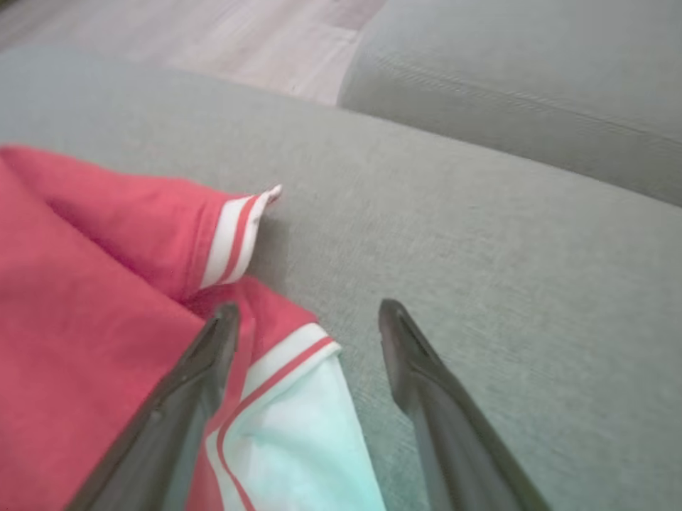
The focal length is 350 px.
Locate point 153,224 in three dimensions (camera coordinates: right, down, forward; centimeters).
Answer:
(-9.5, -1.6, 17.0)

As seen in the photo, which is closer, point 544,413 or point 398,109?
point 544,413

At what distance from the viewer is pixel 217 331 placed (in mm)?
92

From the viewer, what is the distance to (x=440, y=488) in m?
0.062

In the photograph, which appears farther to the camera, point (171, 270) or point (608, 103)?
point (608, 103)

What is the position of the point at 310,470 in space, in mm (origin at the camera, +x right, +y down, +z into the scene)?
(-12, 89, 137)

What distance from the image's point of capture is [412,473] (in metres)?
0.141

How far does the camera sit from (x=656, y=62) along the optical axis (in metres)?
0.343

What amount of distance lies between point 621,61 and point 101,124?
0.483 m

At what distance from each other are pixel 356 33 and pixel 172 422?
1282 millimetres

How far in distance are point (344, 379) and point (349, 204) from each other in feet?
0.390

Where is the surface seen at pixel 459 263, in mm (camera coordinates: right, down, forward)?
(66, 5, 204)

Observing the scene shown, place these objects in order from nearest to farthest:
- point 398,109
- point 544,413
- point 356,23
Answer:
point 544,413 → point 398,109 → point 356,23

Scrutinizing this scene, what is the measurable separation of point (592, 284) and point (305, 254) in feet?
0.511

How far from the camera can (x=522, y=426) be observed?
0.497 ft

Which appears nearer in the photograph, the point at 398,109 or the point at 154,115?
the point at 154,115

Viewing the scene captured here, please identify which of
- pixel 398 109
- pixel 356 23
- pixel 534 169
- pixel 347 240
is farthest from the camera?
pixel 356 23

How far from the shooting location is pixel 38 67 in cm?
40.2

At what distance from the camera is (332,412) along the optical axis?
0.145 metres

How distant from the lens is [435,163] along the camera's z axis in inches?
10.35

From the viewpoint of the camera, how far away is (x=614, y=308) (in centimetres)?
18.9

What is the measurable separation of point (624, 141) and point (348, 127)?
23.9 centimetres

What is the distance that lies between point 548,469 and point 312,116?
0.282 metres
